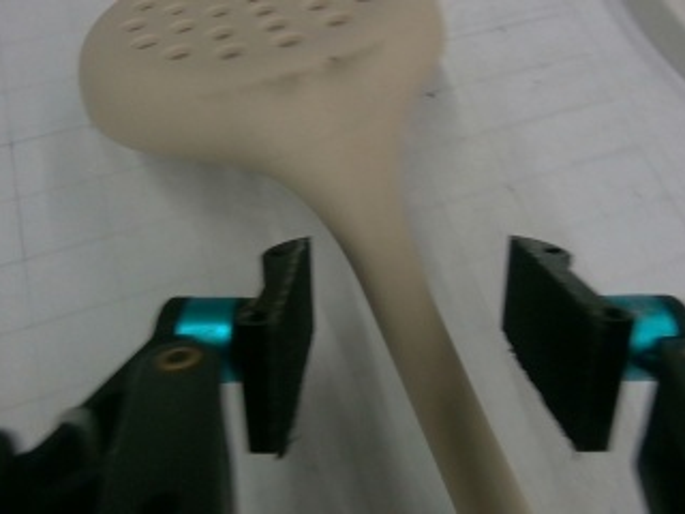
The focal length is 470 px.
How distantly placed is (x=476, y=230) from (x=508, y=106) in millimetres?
47

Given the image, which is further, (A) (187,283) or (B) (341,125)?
(A) (187,283)

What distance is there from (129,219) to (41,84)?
0.058 m

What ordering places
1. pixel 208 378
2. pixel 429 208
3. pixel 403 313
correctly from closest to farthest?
pixel 208 378, pixel 403 313, pixel 429 208

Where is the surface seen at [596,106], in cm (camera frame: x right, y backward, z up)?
(8.6, -15.4, 5.1)

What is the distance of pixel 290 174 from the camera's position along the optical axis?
104mm

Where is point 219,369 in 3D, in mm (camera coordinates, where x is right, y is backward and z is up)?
(-17, -65, -16)

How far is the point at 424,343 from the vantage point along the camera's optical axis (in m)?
0.085

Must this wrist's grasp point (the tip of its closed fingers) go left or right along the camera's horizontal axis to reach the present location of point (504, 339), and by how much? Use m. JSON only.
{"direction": "right", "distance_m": 0.032}

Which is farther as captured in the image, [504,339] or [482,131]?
[482,131]

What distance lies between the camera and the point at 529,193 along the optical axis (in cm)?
14.2

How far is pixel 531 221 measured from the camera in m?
0.139

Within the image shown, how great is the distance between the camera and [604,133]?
0.150 m

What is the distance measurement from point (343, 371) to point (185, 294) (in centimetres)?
4.9

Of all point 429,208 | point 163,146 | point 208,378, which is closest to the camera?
point 208,378

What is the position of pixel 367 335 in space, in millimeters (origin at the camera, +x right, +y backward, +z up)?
(7, -127, -21)

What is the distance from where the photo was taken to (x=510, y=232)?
0.452 ft

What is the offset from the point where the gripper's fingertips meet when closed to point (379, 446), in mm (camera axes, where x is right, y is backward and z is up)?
(-4, -6, -42)

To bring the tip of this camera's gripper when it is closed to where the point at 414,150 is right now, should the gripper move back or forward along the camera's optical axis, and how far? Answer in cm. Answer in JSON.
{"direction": "forward", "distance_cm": 3.5}

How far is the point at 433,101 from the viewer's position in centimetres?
15.3

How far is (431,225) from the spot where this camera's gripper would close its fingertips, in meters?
0.033

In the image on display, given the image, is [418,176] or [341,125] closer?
[341,125]

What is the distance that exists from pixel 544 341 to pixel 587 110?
0.109 meters

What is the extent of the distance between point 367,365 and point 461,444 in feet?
0.142

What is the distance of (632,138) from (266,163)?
0.123m

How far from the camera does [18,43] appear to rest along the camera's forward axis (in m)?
0.157

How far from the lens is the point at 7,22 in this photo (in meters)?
0.160
